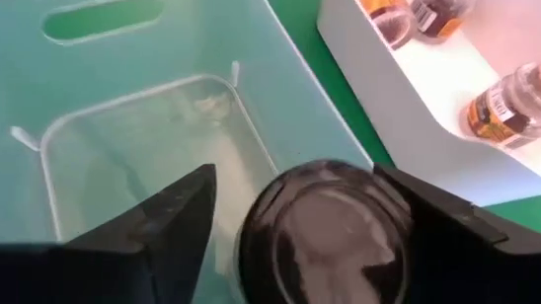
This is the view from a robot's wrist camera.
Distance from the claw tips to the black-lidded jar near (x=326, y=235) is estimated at 38 mm.
